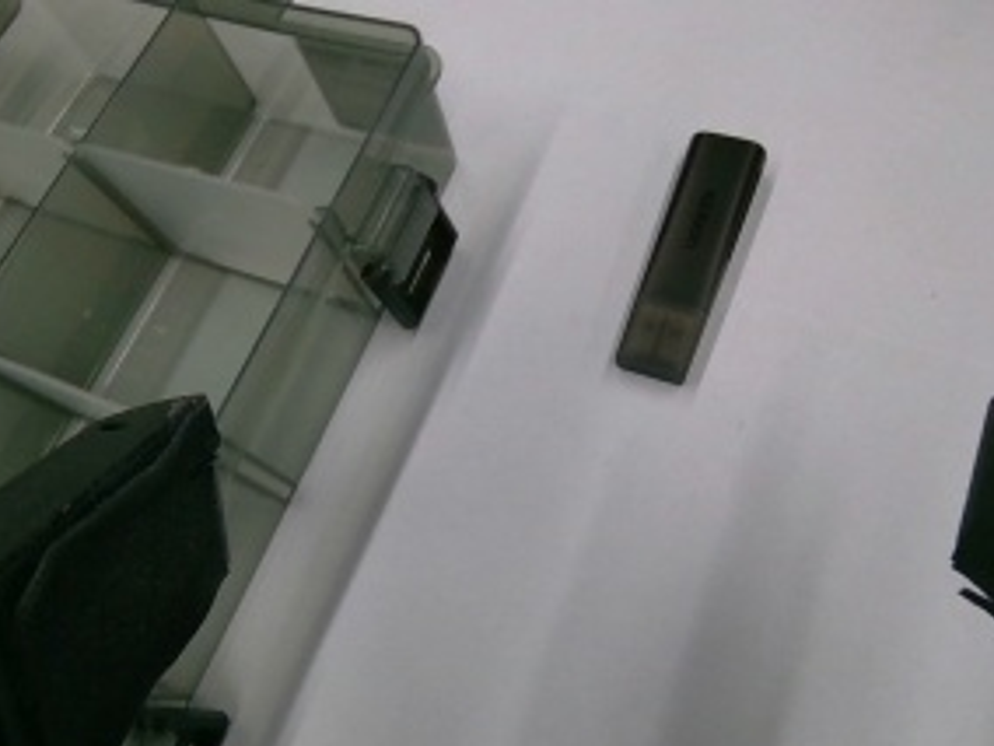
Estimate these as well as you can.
Planning a pinch grasp on the stick at [694, 253]: how wide is it, in inches?
Answer:
0.6
Estimate how far from the lens the stick at [694, 253] is. In inches, please.
Answer:
6.7
